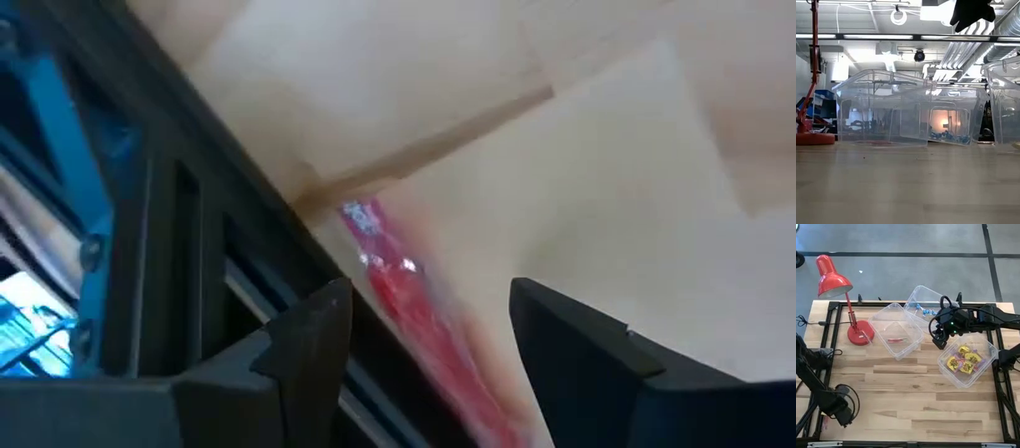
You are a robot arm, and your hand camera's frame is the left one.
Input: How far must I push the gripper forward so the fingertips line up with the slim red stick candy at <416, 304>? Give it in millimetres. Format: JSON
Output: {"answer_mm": 27}
